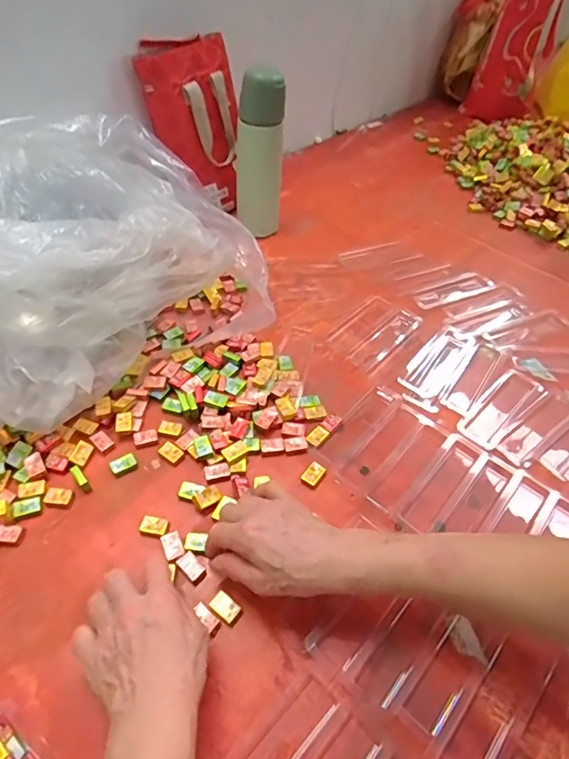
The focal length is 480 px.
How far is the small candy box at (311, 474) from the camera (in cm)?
50.6
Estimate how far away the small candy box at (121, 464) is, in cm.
51.1
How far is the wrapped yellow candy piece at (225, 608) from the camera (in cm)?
41.9
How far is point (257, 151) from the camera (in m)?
0.719
